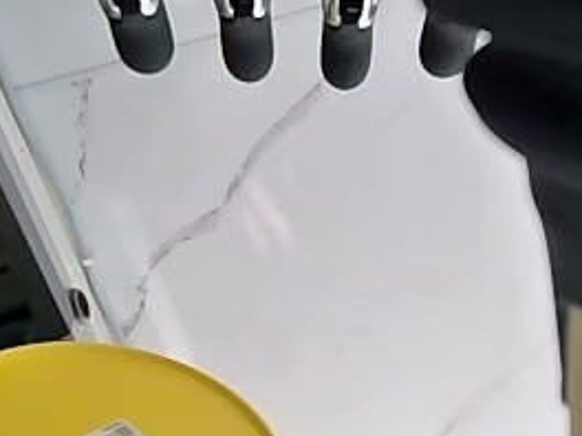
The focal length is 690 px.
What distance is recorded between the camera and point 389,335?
75.0cm

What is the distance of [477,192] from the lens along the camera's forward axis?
0.70 m

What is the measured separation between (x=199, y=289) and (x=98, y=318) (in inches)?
3.69

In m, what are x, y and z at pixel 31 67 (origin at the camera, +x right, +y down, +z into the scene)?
(-0.197, -0.116, 0.543)

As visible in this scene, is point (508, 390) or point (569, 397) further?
point (508, 390)

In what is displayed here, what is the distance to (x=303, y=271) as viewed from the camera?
0.69 metres

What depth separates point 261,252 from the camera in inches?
26.19

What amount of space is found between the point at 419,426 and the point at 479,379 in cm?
9.1

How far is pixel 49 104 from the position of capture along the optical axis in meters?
0.56

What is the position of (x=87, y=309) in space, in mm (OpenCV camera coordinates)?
(-146, 65, 511)

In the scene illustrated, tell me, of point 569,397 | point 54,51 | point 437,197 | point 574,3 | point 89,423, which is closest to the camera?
point 574,3

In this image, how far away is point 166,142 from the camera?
59.6 cm

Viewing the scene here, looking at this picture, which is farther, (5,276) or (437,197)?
(437,197)

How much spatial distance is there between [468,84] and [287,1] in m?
0.53

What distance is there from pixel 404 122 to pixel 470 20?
593 millimetres

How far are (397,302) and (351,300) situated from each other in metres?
0.06

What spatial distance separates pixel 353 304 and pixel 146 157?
267mm

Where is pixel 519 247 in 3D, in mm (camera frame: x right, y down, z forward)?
(254, 33, 745)

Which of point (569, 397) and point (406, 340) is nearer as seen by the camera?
point (569, 397)

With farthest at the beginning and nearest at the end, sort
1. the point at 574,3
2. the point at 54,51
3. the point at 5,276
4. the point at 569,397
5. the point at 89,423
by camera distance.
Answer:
the point at 54,51 → the point at 5,276 → the point at 89,423 → the point at 569,397 → the point at 574,3

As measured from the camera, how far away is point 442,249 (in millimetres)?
719

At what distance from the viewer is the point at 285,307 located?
27.48 inches

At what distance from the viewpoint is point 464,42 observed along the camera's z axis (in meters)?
0.15
